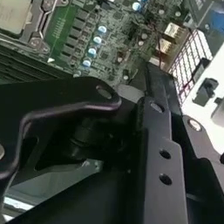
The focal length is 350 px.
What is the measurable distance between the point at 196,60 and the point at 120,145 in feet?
0.54

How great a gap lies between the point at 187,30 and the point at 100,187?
0.26 meters

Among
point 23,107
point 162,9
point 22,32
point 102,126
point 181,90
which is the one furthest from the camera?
point 22,32

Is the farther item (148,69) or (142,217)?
(148,69)

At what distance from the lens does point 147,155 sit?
0.09 m

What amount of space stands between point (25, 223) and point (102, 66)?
0.31m

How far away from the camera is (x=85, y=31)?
348 millimetres

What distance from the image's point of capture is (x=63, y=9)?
338 mm

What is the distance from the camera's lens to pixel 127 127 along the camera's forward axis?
117 mm

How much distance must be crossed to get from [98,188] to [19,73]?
1.033 ft

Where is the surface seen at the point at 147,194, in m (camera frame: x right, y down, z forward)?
(0.008, 0.018, 0.077)

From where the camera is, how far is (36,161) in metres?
0.10

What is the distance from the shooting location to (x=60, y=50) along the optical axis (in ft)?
1.19

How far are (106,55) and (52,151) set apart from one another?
0.858 ft

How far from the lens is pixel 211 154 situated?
11.4cm

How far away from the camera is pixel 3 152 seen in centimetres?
7.6

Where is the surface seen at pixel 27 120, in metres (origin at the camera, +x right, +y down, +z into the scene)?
(-0.021, 0.002, 0.089)

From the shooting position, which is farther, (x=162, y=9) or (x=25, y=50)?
(x=25, y=50)

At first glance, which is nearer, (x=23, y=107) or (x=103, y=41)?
(x=23, y=107)

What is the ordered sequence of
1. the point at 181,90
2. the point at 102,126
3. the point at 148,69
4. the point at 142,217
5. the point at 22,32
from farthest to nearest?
the point at 22,32
the point at 181,90
the point at 148,69
the point at 102,126
the point at 142,217

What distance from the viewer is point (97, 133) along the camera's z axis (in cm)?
11.3

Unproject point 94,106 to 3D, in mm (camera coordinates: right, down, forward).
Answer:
(-5, -2, 107)

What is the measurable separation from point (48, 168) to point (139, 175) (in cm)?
3.7
